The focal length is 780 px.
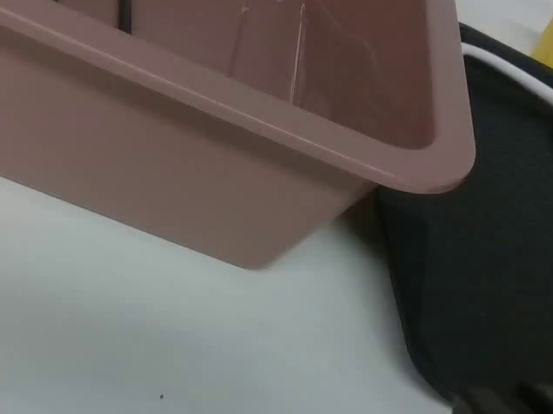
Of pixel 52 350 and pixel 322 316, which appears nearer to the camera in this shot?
pixel 52 350

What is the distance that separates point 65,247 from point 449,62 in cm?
15.1

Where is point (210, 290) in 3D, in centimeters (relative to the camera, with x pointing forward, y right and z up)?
(28.6, -2.4, -3.0)

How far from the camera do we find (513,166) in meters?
0.446

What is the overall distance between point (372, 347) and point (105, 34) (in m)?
0.160

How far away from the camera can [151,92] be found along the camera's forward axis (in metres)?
0.223

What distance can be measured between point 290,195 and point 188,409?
0.249 ft

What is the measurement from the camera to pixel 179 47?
1.272 feet

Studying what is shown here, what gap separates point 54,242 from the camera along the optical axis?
0.269 metres

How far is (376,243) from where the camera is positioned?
348 mm

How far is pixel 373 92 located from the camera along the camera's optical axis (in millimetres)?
319

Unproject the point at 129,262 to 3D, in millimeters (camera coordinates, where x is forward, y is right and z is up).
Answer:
(278, -53, -20)

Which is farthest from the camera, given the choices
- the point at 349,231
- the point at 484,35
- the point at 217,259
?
the point at 484,35

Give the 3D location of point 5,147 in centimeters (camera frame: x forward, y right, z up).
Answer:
(26.1, -9.2, 2.0)

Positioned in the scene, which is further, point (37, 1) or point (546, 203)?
point (546, 203)

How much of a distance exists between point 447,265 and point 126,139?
0.170 m

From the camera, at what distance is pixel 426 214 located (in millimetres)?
375

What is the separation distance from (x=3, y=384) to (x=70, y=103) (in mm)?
86

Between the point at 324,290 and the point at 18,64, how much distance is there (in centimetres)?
14.9

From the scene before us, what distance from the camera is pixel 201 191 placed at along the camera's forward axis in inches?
10.26

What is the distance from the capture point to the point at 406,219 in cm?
35.7

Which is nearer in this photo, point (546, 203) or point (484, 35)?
point (546, 203)

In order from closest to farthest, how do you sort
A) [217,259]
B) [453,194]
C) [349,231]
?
[217,259] < [349,231] < [453,194]
